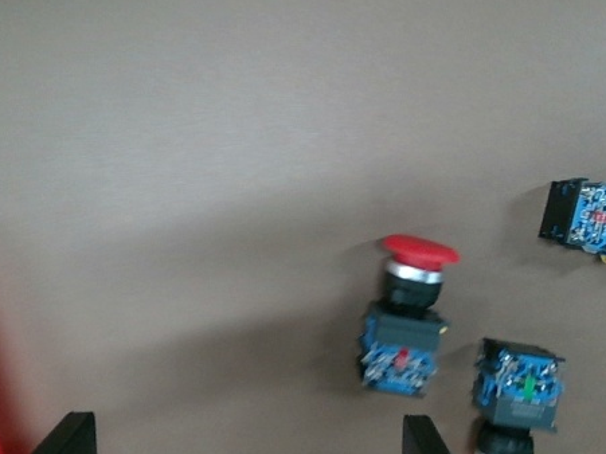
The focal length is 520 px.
> Distance of point (503, 361) from the lens?
(1) 56.8 centimetres
(2) 27.3 centimetres
(3) 13.2 centimetres
(4) 6.3 centimetres
2
> How far back from the lens is point (480, 164)?
(1) 28.9 centimetres
(2) 10.8 centimetres
(3) 17.7 centimetres
1
> How far away from the viewer does point (122, 351) sit?
(1) 7.7 centimetres
(2) 14.6 centimetres
(3) 4.1 centimetres
(4) 27.8 centimetres
4
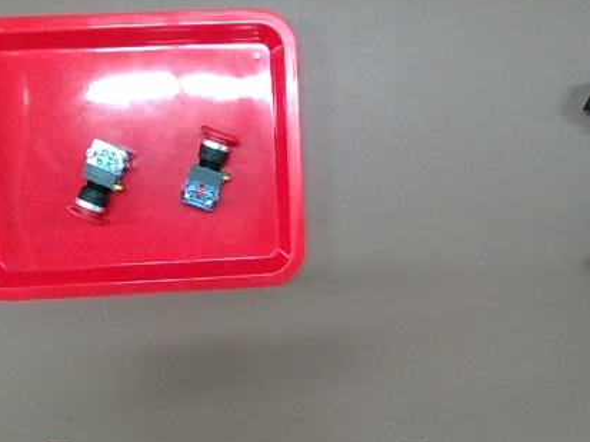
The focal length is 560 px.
> Distance of point (483, 179) from the lens?
(1) 88.0 centimetres
(2) 39.7 centimetres
(3) 59.1 centimetres
(4) 26.7 centimetres
3
> How far back from the lens is point (49, 331)?
(1) 39.0 centimetres
(2) 56.2 centimetres
(3) 81.0 centimetres
2
> How far away from the viewer does point (379, 243) sit?
(1) 283.3 centimetres
(2) 58.7 centimetres
(3) 129.0 centimetres
(4) 26.7 centimetres
2
